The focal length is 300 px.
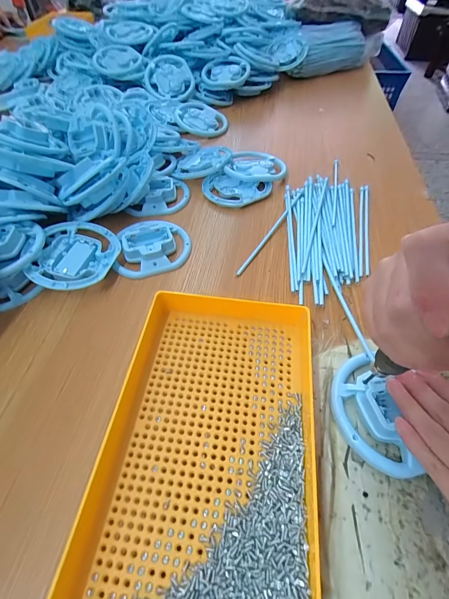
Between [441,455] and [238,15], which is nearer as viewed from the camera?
[441,455]

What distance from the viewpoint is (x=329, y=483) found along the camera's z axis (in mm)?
231

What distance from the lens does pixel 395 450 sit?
0.243 meters

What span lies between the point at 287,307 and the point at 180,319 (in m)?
0.107

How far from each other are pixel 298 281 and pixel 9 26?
1.375 m

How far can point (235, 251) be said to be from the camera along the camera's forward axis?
393 millimetres

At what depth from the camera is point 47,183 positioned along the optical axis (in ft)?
1.296

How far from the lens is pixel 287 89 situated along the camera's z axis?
0.749m

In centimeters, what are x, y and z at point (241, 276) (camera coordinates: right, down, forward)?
(2.0, -2.8, 36.5)

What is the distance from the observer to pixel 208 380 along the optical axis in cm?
26.9

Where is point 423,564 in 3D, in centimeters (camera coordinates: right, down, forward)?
(13.2, 17.5, 20.2)

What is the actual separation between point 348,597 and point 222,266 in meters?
0.305

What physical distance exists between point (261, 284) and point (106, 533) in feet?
0.864

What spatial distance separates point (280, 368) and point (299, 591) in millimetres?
146

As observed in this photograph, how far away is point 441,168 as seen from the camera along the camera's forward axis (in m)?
1.914

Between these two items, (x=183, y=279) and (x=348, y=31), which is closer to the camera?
(x=183, y=279)

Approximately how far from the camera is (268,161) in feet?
1.641

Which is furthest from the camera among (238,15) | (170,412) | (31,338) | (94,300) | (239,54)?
(238,15)

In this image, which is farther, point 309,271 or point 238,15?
point 238,15

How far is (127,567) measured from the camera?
19.4 cm

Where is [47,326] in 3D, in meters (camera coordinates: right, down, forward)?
(-0.185, 0.028, 0.319)

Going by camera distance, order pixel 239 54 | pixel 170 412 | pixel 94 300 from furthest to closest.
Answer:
pixel 239 54
pixel 94 300
pixel 170 412

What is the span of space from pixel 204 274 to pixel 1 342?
22.3 centimetres
